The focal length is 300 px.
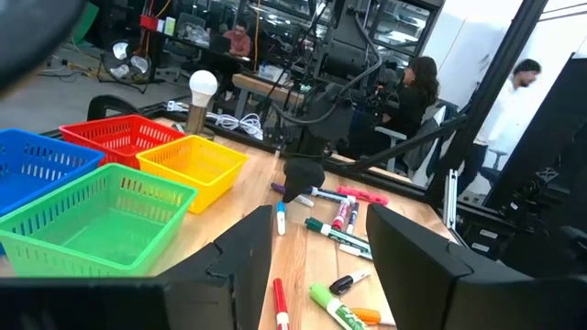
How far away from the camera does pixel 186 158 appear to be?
52.2 centimetres

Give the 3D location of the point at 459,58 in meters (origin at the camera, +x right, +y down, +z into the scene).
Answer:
(1.977, -1.328, 3.563)

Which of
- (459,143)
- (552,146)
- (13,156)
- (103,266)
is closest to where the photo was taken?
(103,266)

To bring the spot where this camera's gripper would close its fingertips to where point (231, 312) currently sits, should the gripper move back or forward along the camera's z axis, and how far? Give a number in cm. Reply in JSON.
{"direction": "back", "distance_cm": 5.1}

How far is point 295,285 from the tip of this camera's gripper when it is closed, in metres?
0.266

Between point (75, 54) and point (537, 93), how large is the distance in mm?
5463

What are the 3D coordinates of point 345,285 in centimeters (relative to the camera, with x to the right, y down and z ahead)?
(6.1, 14.3, 36.1)

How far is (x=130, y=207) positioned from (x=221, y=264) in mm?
356

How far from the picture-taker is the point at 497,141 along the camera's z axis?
3353 millimetres

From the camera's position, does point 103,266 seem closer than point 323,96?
Yes

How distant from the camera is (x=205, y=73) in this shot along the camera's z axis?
0.639 m

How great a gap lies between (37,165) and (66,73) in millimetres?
4254

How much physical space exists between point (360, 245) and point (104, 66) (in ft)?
13.873

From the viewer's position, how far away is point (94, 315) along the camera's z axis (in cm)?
3.7

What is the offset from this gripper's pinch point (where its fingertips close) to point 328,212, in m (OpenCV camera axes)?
(0.051, 0.062, 0.438)

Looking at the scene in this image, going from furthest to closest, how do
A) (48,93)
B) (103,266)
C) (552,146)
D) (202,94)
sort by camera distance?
(48,93) → (552,146) → (202,94) → (103,266)

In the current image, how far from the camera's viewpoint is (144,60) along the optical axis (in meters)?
3.655

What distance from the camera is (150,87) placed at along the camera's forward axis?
12.933 ft

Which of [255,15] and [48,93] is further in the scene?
[255,15]

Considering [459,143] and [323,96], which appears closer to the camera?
[323,96]

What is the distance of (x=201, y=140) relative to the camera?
52.5cm

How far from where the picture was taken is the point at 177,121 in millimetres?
753

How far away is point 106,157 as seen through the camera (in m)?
0.387

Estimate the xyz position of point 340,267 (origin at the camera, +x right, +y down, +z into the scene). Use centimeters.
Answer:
(6.2, 13.6, 40.6)

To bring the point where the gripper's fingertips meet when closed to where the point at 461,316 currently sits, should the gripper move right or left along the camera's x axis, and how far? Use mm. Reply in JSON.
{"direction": "right", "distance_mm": 22}

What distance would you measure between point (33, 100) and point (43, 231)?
3.368m

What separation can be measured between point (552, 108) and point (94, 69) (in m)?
4.934
